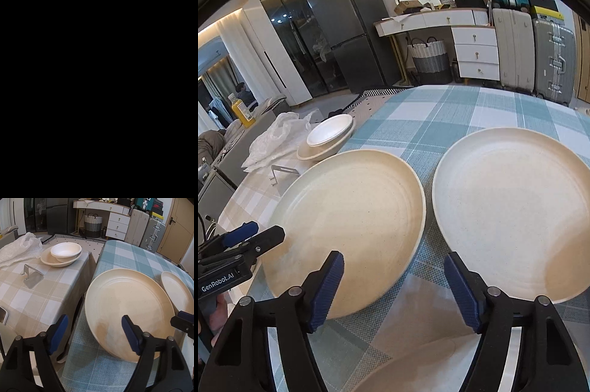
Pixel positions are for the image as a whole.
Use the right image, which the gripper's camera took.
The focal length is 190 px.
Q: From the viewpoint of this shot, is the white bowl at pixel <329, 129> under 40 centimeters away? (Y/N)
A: N
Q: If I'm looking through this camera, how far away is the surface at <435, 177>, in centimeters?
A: approximately 18.5 centimeters
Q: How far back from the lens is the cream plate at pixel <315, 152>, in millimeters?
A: approximately 499 millimeters
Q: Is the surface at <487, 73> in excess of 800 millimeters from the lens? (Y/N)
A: Y
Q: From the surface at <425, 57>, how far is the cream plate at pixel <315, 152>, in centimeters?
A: approximately 167.9 centimeters
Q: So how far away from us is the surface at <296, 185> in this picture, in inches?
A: approximately 9.7 inches
